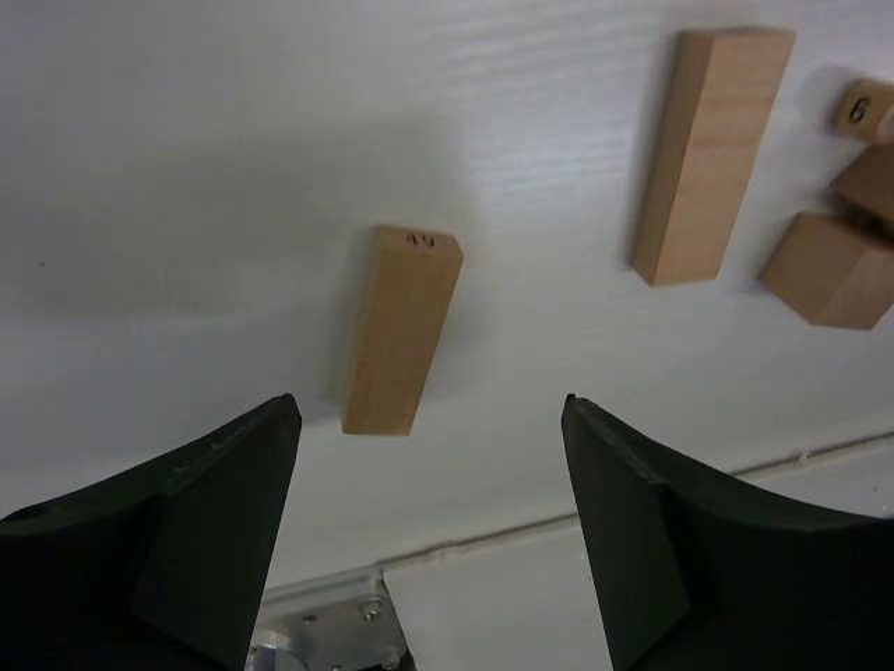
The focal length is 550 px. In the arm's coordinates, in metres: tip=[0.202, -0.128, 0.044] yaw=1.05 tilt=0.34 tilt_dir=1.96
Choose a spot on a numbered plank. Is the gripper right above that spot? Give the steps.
Numbered plank: pixel (416, 264)
Going straight down, the gripper lands at: (409, 341)
Error right in the picture ≈ 0.003 m
Error up in the picture ≈ 0.027 m
Picture right, in the arm's axes = (cos(yaw), sin(yaw)) = (cos(1.05), sin(1.05)) = (0.498, 0.867)
Picture up, in the arm's axes = (-sin(yaw), cos(yaw)) = (-0.867, 0.498)
Move = error right × picture right + error up × picture up = 0.003 × (0.498, 0.867) + 0.027 × (-0.867, 0.498) = (-0.022, 0.016) m
Goal = tip + move = (0.202, -0.128) + (-0.022, 0.016) = (0.180, -0.112) m
Distance to move = √((-0.022)² + 0.016²) = 0.027 m
Lined up (within 0.02 m)? 0.027 ≥ 0.02, so no
